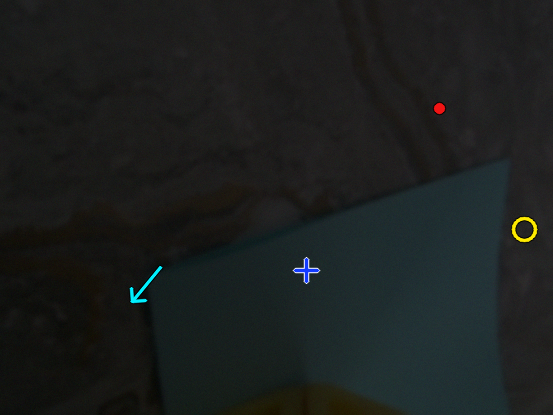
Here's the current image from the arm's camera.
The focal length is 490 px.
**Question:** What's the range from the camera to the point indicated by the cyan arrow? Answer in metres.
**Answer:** 0.065 m

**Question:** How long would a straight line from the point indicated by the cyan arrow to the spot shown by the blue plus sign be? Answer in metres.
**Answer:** 0.031 m

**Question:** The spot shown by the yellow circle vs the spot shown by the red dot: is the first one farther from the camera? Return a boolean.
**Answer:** true

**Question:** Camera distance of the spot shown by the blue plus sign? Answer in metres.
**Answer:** 0.085 m

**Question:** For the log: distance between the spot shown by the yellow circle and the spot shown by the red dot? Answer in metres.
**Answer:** 0.060 m

